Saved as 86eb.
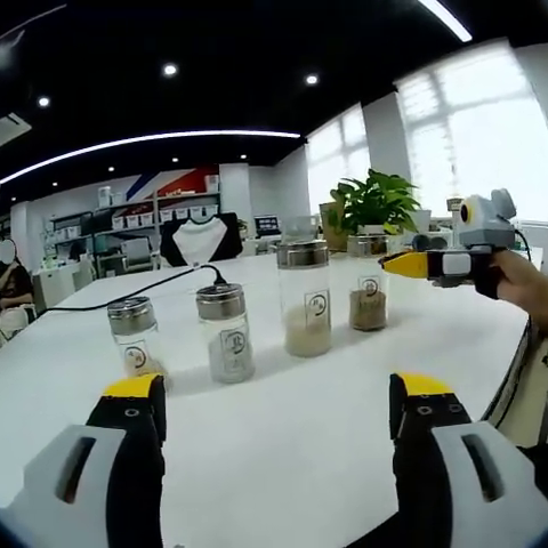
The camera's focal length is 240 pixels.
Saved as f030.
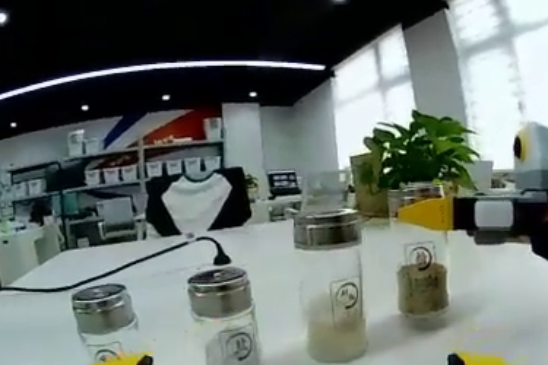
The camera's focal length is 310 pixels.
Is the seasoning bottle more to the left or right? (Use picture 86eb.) Right.
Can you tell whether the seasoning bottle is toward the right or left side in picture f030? Right.
